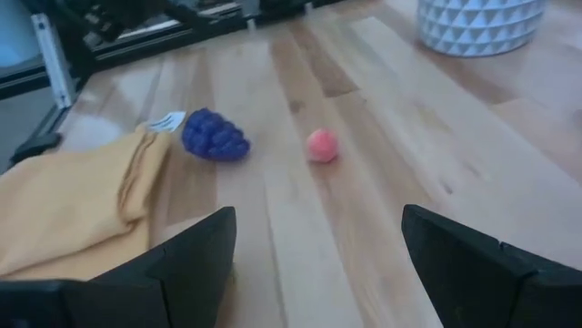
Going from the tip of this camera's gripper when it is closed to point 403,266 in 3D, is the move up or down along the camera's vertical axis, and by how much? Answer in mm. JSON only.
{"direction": "down", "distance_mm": 46}

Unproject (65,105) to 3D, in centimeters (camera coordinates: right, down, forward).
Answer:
(-35.4, -9.6, 45.9)

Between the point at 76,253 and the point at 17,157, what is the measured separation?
23.7 centimetres

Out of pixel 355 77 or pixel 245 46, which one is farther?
pixel 245 46

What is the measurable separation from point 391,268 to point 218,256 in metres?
0.14

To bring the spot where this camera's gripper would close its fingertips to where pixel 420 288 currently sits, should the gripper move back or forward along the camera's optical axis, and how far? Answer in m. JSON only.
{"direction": "forward", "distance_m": 0.069}

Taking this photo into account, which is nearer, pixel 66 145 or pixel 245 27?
pixel 66 145

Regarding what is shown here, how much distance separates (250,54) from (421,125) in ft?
0.96

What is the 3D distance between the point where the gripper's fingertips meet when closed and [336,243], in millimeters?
109

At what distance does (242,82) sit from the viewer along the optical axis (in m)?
0.40

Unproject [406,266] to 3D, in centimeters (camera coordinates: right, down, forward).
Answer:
(7.3, 6.4, 18.9)

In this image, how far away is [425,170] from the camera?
0.24 meters

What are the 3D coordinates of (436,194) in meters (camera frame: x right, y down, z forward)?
(0.109, 0.021, 0.221)

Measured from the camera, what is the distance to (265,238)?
22.4 cm

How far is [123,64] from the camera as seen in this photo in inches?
21.20

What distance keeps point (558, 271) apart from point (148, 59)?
60.2 centimetres

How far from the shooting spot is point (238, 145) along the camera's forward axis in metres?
0.28

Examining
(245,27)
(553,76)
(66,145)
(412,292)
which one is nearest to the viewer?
(412,292)

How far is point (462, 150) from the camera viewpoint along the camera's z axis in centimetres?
24.5

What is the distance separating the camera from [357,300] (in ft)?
0.59

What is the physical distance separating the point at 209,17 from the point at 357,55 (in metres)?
0.30

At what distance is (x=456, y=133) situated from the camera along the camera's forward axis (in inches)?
10.22

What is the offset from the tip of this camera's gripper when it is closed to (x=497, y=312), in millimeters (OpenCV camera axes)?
(34, 13, -45)

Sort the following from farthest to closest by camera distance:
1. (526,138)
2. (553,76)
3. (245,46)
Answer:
(245,46) → (553,76) → (526,138)

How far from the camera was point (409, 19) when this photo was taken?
16.98 inches

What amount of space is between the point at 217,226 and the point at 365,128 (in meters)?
0.23

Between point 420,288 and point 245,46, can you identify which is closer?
point 420,288
